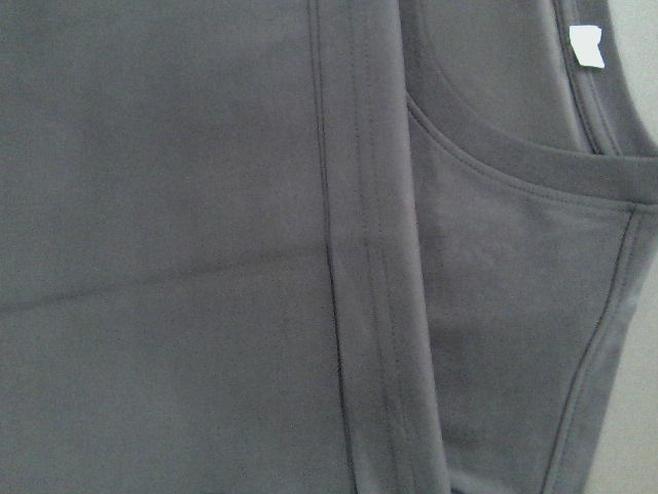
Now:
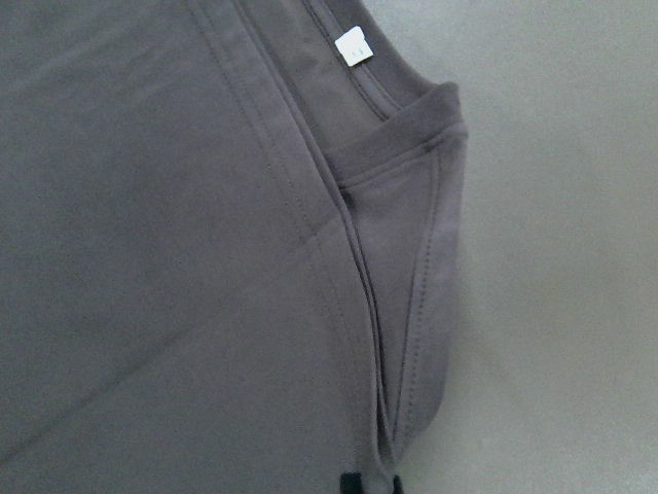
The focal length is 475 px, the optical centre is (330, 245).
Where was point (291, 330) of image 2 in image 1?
[461, 428]
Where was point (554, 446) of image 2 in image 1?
out of view
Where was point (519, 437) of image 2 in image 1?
out of view
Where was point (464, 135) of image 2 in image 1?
out of view
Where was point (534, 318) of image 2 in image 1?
out of view
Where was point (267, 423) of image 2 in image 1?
out of view
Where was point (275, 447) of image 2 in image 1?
out of view
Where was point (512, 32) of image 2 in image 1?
out of view
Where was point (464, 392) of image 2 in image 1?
out of view
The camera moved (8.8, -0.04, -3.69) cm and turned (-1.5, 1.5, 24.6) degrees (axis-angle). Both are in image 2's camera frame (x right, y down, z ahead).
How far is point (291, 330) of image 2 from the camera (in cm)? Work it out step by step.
Same point in image 1: (461, 428)
Lens distortion: small
Without the rotation = (461, 428) rotated by (1.5, -1.5, -24.6) degrees = (508, 346)
Shift in x = 508 - 291 = 217 px
Pixels from centre = 508 - 330 = 178 px
Depth = (focal length * move right - pixels from centre * move ahead) / shift = (475 * 8.8 - 178 * (-3.69)) / 217 = (4180 - (-656.82)) / 217 = 4836.82 / 217 = 22.3 cm
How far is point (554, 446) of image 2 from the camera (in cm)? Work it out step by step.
Same point in image 1: out of view, so can't triangulate
Depth ~ 20.8 cm
